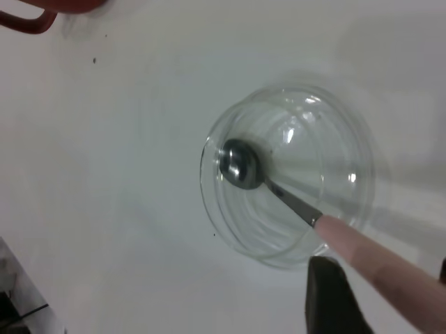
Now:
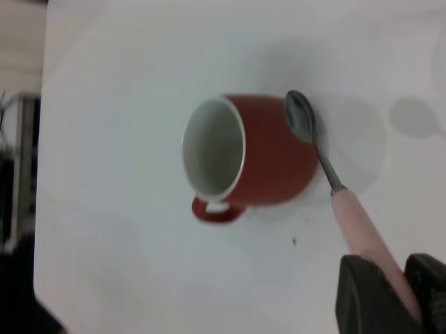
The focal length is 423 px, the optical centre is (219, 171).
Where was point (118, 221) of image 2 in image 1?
out of view
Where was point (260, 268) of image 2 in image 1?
[65, 95]
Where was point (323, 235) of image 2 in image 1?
[112, 54]
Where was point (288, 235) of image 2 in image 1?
[87, 56]
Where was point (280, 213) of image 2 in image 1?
[84, 32]
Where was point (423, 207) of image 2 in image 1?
[185, 17]
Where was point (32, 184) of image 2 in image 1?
out of view
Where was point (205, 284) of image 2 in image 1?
[26, 114]
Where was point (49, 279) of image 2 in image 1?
out of view
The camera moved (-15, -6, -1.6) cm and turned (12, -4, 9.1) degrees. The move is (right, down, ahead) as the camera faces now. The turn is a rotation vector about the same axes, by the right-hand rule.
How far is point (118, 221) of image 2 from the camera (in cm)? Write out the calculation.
In image 1: out of view, so can't triangulate
Depth ≈ 61.5 cm
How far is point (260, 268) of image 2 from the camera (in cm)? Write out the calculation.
In image 1: (65, 95)
Lens distortion: small
With the camera's turn undone = (65, 95) rotated by (-12, 4, -9.1) degrees = (96, 207)
Shift in x = 96 − 260 = -164 px
Pixels from centre = 96 − 219 = -123 px
Depth = (focal length × move right − pixels from centre × move ahead) ÷ shift = (423 × (-15) − (-123) × (-1.6)) ÷ (-164) = (-6345 − 196.8) ÷ (-164) = -6541.8 ÷ (-164) = 39.9 cm
